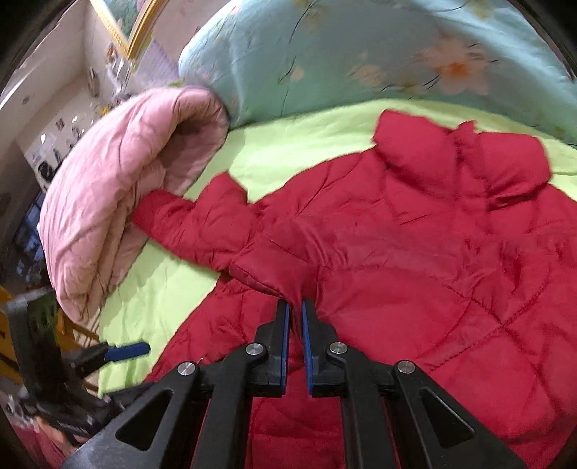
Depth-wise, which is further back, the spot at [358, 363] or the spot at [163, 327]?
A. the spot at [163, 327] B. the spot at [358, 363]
A
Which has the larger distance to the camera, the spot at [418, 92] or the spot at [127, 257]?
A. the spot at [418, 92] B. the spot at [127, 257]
B
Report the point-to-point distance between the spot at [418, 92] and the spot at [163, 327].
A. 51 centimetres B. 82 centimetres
A
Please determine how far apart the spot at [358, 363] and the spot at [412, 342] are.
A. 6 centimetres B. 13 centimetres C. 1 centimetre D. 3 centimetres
A
